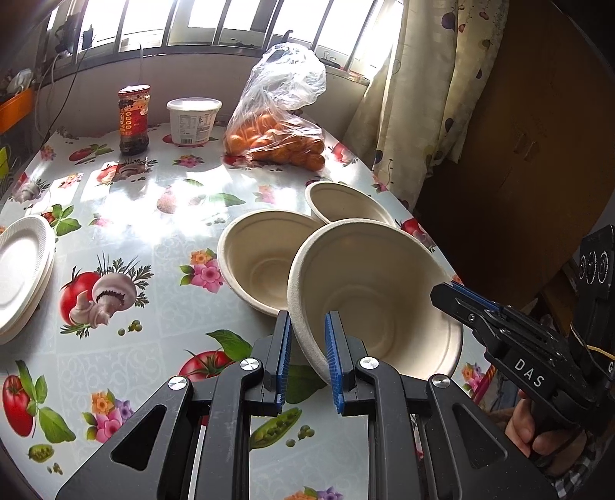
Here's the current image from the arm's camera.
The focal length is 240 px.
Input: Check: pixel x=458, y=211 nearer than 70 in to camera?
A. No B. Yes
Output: B. Yes
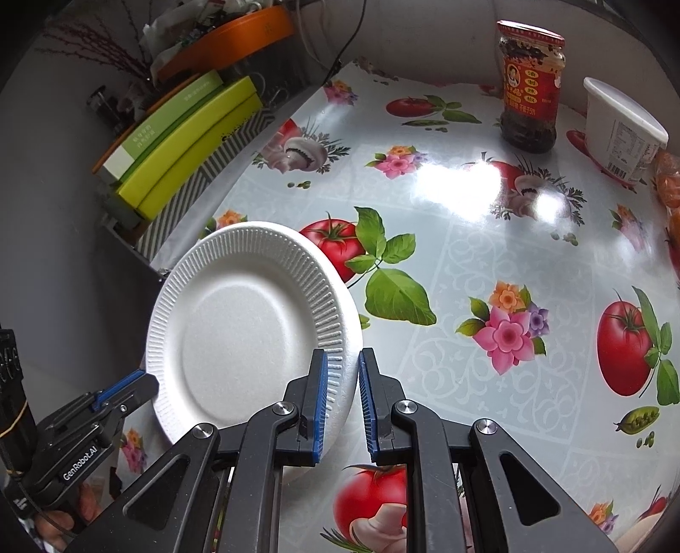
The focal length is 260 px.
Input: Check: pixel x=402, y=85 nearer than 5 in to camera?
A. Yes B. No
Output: B. No
